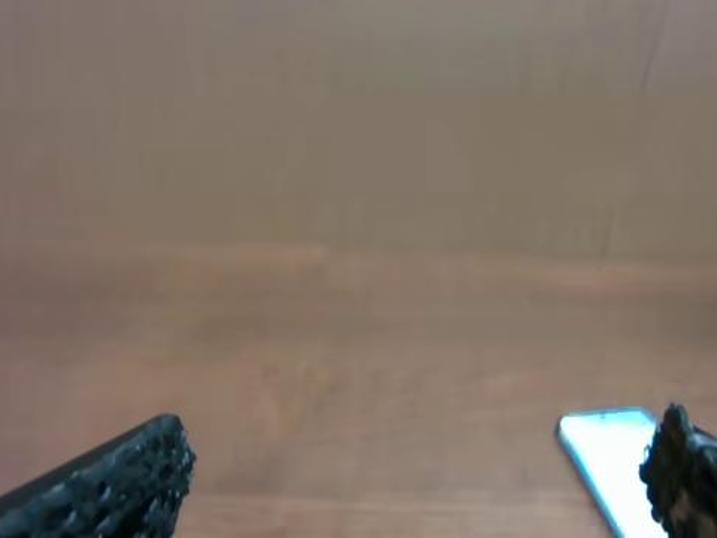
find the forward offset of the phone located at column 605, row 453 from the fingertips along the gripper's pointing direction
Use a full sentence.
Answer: For the fingertips to be even with the phone located at column 605, row 453, the arm must advance 6.9 in.
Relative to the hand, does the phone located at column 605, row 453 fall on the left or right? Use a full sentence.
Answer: In this image, the phone located at column 605, row 453 sits on the gripper's right.
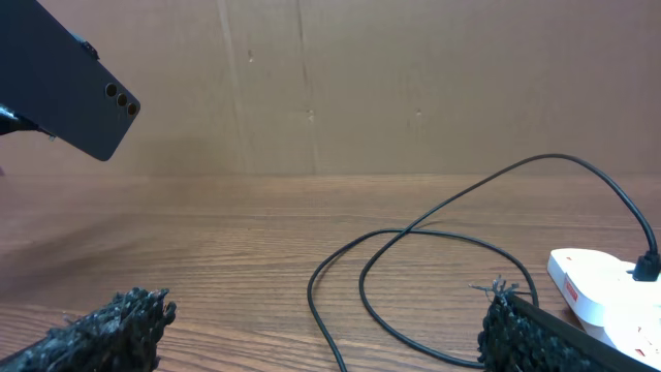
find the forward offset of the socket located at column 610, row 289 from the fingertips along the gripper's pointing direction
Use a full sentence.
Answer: For the fingertips to be even with the socket located at column 610, row 289, the arm must advance 5.2 in.
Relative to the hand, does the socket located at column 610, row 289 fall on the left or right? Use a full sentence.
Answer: In this image, the socket located at column 610, row 289 sits on the gripper's right.
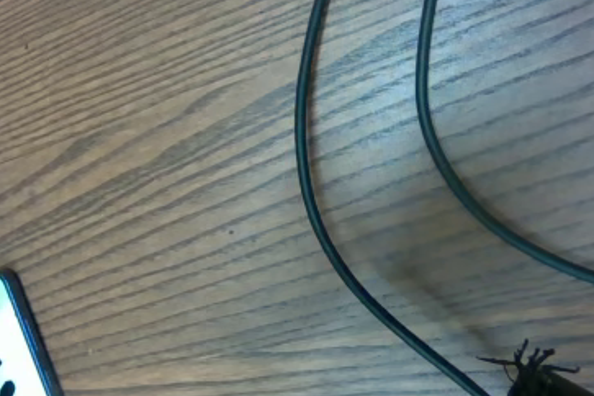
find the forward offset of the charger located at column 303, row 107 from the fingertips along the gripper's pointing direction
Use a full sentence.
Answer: For the fingertips to be even with the charger located at column 303, row 107, the arm must advance 5.8 in.
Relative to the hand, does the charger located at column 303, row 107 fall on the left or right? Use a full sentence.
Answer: In this image, the charger located at column 303, row 107 sits on the gripper's right.
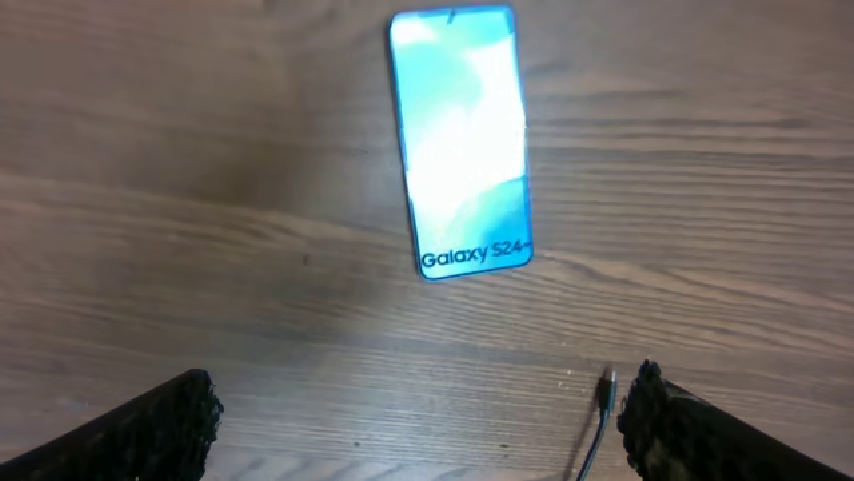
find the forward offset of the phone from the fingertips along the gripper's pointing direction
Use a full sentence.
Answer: For the fingertips to be even with the phone, the arm must advance 7.4 in.
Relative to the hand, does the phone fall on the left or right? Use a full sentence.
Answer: In this image, the phone sits on the gripper's right.
